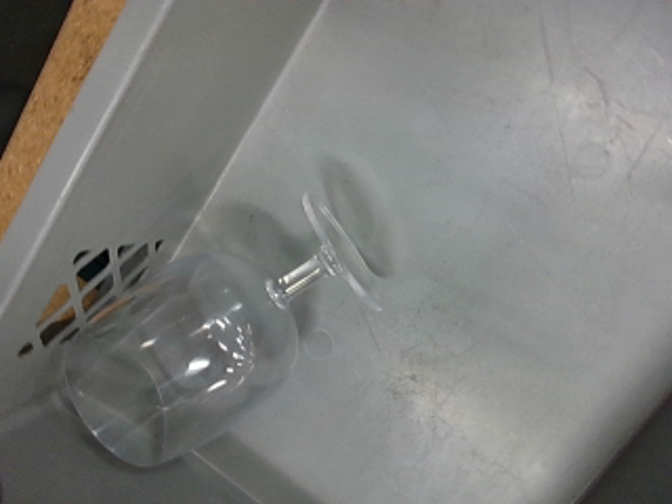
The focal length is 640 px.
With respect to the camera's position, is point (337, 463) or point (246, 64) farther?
point (337, 463)

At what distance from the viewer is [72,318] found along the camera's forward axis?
1.006ft

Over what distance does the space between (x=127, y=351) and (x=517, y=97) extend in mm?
221

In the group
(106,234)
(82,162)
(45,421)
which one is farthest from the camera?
(45,421)

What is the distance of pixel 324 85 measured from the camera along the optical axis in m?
0.34

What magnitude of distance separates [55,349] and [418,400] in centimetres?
18.5

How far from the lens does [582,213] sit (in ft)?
1.04

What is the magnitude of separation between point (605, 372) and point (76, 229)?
257mm

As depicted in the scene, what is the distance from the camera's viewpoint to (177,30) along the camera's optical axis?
240 mm

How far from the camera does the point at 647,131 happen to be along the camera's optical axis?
0.31 metres

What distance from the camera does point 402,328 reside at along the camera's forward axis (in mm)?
341

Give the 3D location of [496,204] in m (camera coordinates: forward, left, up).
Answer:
(0.325, -0.076, 0.023)

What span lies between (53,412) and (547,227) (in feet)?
0.89

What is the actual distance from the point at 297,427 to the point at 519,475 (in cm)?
12.1

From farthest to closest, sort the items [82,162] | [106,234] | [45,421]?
1. [45,421]
2. [106,234]
3. [82,162]

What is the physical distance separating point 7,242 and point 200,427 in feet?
0.41

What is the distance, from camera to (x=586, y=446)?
0.33m

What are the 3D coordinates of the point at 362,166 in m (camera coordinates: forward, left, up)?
(0.336, -0.008, 0.044)

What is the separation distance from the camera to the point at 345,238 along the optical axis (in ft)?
1.12

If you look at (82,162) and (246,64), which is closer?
(82,162)

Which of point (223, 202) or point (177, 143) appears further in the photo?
point (223, 202)

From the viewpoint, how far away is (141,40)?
230mm

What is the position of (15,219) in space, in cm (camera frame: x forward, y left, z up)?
(24.9, 12.7, 1.2)
